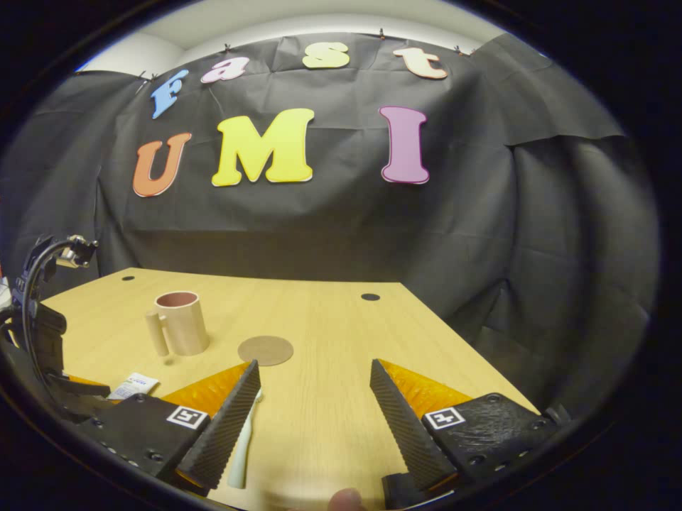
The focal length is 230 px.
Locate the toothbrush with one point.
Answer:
[242, 447]

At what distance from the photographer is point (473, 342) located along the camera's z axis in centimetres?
77.0

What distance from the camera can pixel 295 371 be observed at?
0.973 ft

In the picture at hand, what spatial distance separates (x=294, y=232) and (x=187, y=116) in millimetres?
879

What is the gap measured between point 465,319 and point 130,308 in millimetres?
1107

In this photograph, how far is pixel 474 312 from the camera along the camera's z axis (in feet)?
2.477

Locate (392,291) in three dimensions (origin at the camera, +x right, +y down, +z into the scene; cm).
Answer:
(16.9, 13.1, 72.0)

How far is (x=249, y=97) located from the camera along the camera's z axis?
0.697 meters

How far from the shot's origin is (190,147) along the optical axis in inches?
27.88

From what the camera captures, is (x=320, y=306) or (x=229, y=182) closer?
(x=320, y=306)

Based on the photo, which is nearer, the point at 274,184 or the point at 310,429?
the point at 310,429

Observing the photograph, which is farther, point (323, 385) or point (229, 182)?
point (229, 182)

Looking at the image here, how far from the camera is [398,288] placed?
2.485 ft

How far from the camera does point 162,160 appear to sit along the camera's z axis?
2.314 feet

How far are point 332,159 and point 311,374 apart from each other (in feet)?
2.341

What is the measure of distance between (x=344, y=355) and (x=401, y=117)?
83.4 cm

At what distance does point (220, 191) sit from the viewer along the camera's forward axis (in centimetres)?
72.1

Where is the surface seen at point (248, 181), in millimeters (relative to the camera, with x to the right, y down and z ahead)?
(-323, -304, 724)
